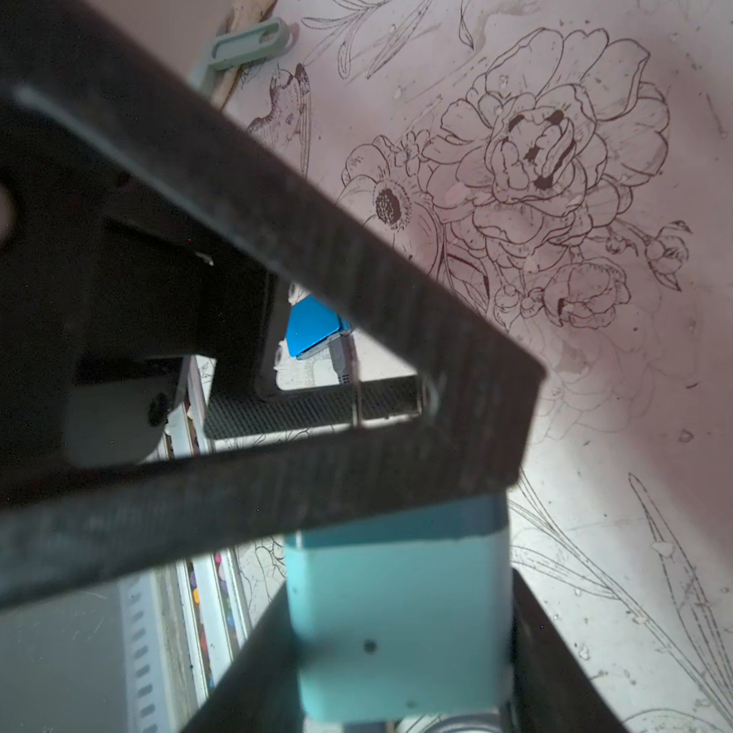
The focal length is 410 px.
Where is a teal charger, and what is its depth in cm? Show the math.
Position in the image: (398, 584)
Opposite edges: (291, 622), (511, 600)
Apparent span = √((511 - 291)² + (622 - 600)²) = 221 px
Actual span ≈ 3.8 cm
Distance from the camera = focal length · actual span / apparent span = 410 · 3.8 / 221 = 7.0 cm
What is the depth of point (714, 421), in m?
0.14
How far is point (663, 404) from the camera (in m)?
0.15
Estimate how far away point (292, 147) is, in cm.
28.6
